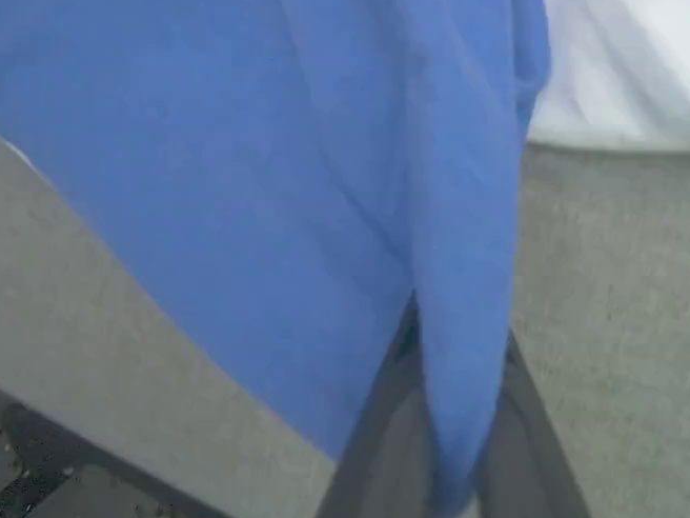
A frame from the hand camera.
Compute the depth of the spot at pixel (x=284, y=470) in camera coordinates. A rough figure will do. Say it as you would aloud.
one hundred seventy millimetres

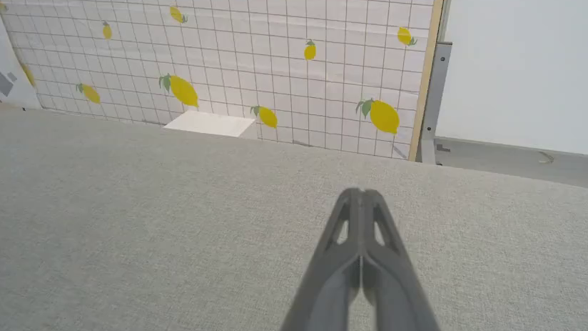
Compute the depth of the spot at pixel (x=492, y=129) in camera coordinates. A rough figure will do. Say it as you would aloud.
one thousand twelve millimetres

